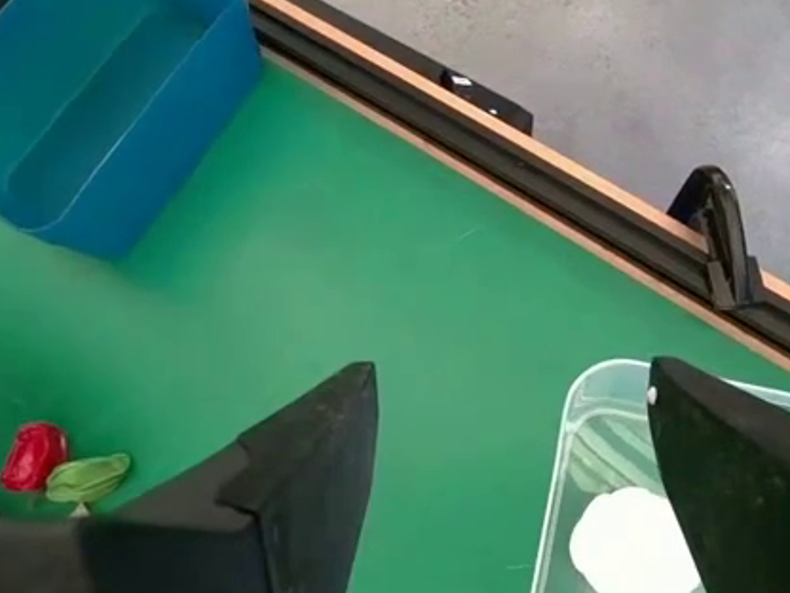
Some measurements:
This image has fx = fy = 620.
**Moving forward 7.3 centimeters along where it's aimed, does the hand stay short of the tiny red pepper? Answer yes or no.**
yes

**Identify whether the blue bin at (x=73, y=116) is left or right of the gripper in the image. Tell me briefly.**
Left!

**Lateral shift needed to align the end effector with the tiny red pepper (cm)? Answer in a sentence.**
My estimate is 22.4 centimeters to the left.

**What advance is still needed to bring the fingertips level with the blue bin (cm)? Tell me briefly.**
Still 32.7 centimeters.

